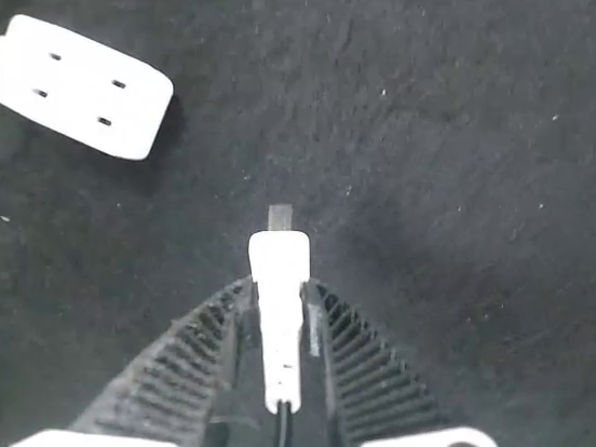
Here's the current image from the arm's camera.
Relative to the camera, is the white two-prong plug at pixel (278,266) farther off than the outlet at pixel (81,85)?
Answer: No
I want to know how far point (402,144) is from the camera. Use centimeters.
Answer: Looks like 16.6 cm.
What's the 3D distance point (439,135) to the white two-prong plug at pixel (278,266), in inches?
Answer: I get 3.2 in.
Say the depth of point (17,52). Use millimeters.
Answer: Estimated at 149 mm.
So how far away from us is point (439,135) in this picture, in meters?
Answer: I'd say 0.165 m.
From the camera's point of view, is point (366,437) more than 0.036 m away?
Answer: Yes
